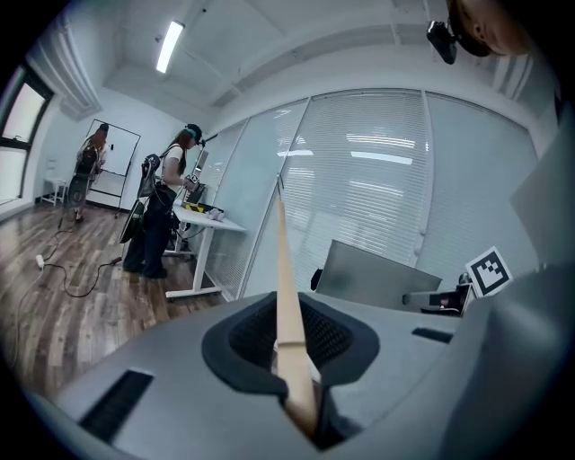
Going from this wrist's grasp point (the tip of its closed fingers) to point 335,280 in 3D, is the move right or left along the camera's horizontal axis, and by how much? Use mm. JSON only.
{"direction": "right", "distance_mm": 121}

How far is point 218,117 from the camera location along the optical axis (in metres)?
2.871

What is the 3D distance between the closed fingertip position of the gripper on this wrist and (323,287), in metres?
0.286

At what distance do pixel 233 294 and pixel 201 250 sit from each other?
573 mm

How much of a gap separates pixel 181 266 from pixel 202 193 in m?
1.325

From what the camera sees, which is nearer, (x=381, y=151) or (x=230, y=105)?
(x=381, y=151)

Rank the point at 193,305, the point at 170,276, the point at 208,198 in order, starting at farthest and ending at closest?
the point at 208,198, the point at 170,276, the point at 193,305

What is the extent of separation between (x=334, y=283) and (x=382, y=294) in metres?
0.132

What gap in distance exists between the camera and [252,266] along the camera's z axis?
3.924 ft

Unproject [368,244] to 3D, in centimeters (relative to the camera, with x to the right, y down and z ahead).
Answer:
(47.9, 10.6, 72.8)

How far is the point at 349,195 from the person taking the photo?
83.6 cm

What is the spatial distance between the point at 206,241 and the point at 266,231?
546 mm

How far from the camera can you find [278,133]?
4.344 ft

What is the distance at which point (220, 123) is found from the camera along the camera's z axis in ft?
8.521

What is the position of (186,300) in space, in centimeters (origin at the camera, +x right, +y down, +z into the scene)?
(-95.6, 69.9, 101.7)

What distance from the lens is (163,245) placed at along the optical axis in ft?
3.478

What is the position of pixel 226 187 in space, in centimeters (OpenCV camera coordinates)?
(-81.2, -53.2, 169.3)

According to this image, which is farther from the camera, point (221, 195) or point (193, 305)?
point (221, 195)

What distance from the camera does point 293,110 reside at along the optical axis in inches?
50.74

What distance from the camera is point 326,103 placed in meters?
1.064

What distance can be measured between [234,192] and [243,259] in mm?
821

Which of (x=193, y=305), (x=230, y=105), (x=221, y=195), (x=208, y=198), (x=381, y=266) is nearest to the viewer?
(x=381, y=266)

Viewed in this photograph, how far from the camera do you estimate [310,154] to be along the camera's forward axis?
1.056 metres

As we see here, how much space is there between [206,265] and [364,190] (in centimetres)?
198.7

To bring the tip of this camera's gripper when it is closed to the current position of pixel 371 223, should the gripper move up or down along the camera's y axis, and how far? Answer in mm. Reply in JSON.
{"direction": "up", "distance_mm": 75}

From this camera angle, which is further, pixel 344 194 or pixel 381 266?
pixel 344 194

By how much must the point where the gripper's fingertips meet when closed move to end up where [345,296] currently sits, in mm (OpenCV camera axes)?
(147, 135, 214)
